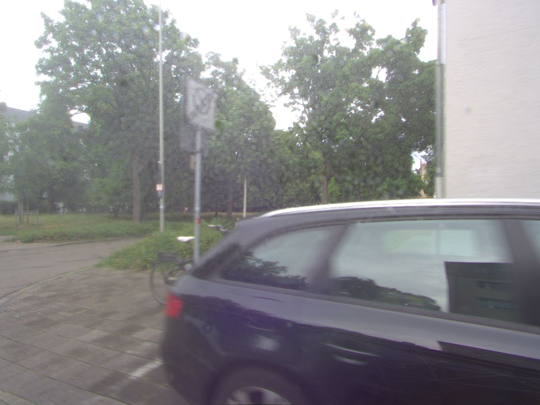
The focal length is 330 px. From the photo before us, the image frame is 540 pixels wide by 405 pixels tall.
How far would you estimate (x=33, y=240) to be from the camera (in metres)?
15.2

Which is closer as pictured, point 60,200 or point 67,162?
point 67,162

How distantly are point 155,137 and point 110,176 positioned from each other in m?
9.46

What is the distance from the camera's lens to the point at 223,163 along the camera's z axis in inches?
517

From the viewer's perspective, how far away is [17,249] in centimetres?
1309

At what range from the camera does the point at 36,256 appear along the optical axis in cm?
1055

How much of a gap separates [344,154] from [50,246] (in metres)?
15.9

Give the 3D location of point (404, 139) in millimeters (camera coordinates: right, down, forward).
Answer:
(7585, -3411, 19041)

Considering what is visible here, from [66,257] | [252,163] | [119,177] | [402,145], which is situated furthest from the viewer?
[119,177]

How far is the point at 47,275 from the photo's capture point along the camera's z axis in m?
7.60

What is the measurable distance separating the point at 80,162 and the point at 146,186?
45.0ft

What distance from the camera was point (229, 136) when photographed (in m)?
11.7

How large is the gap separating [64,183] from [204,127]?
3475cm

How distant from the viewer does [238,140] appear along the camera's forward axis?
42.6ft

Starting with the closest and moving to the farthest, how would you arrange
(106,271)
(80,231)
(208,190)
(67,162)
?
(106,271)
(80,231)
(67,162)
(208,190)

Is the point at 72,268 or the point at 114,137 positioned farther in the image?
the point at 114,137

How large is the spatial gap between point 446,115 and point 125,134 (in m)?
17.8

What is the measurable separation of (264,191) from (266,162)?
2079 inches

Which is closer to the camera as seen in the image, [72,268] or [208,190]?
[72,268]

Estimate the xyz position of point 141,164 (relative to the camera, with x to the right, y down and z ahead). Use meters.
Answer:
(-8.14, -2.30, 20.75)

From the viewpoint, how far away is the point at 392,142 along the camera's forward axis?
18.9m

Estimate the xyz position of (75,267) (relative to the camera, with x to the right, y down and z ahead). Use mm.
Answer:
(-5290, 1690, 8789)

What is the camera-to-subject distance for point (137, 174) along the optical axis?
2057 centimetres
